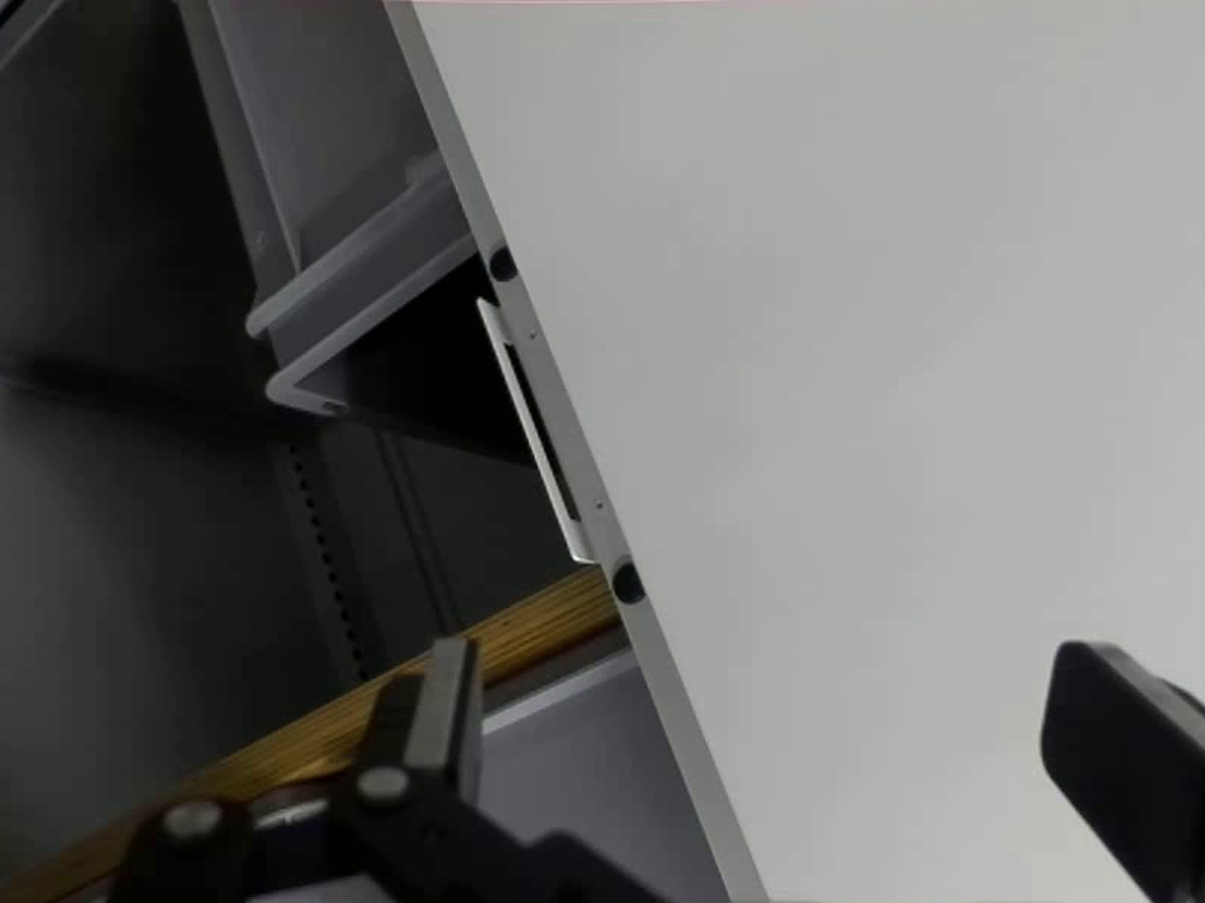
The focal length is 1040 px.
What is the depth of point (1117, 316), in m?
0.304
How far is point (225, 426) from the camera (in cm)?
125.2
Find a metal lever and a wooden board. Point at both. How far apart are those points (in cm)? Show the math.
Metal lever: pixel (491, 313), depth ≈ 42.3 cm
Wooden board: pixel (552, 621), depth ≈ 43.8 cm
Gap across the image ≈ 12.8 cm
Depth gap = 43.8 − 42.3 = 1.5 cm
Total distance = √(gap across the image² + depth gap²) = √(12.8² + 1.5²) = 12.9 cm
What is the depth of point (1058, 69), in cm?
31.7
